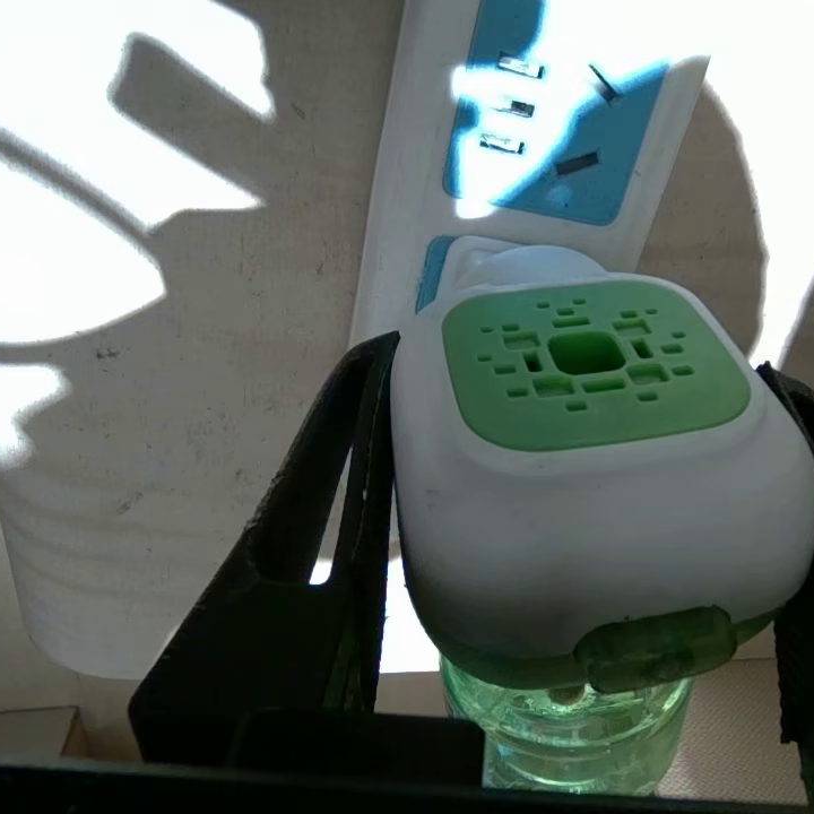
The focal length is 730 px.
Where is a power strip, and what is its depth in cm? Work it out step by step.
Location: (546, 86)
Opposite edges: (379, 154), (660, 195)
Size in the image = √((660 − 379)² + (195 − 154)²) = 284 px
Physical size ≈ 6.4 cm
Depth = focal length × physical size / size in the image = 730 × 6.4 / 284 = 16.5 cm
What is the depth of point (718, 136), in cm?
16.6
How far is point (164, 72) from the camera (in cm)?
14.1
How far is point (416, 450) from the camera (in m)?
0.094
